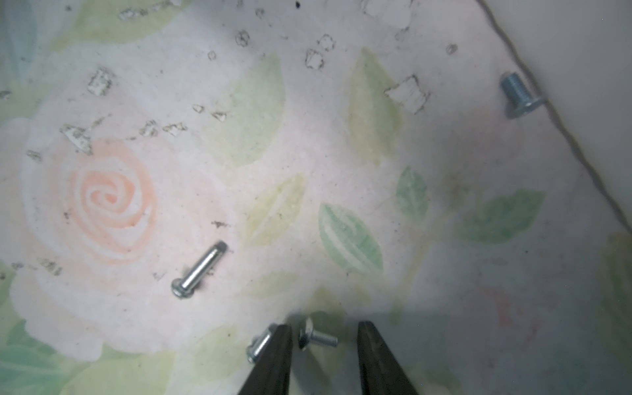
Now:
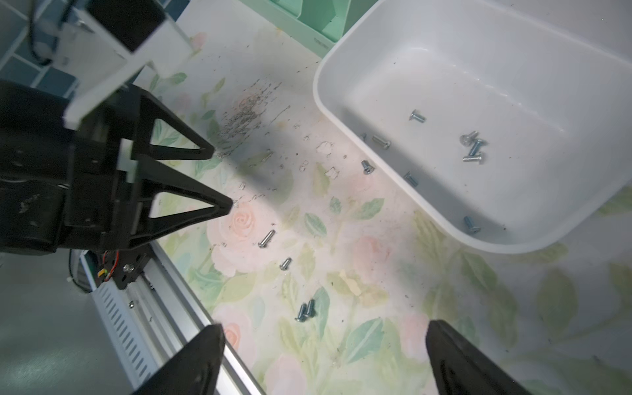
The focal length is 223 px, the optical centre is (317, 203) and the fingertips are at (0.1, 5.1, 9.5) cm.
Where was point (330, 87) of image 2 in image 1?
out of view
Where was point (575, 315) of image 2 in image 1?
out of view
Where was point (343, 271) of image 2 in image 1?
[421, 366]
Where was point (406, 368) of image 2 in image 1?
out of view
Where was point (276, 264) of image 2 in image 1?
[233, 338]
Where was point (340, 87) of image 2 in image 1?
out of view
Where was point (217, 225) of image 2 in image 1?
[19, 207]
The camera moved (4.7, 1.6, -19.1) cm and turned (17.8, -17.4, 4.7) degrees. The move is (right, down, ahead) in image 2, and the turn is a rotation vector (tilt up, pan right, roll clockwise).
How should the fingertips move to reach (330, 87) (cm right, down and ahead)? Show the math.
In image 1: out of view, so can't triangulate
Depth by eye ≈ 26.9 cm
Right of the camera ≈ 1.7 cm
Down from the camera ≈ -13.0 cm
Offset = (right, down, depth) - fingertips = (1.7, -13.0, 26.9) - (0.1, 5.1, 9.5) = (1.6, -18.1, 17.4) cm
If I closed now, would that point be between the fingertips? no
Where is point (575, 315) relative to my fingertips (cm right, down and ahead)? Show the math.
In image 1: out of view, so can't triangulate
Depth by eye ≈ 17.9 cm
Right of the camera ≈ 20.9 cm
Down from the camera ≈ 8.4 cm
Offset = (right, down, depth) - fingertips = (20.9, 8.4, 17.9) - (0.1, 5.1, 9.5) = (20.8, 3.3, 8.4) cm
If I closed now, would that point be between the fingertips? no
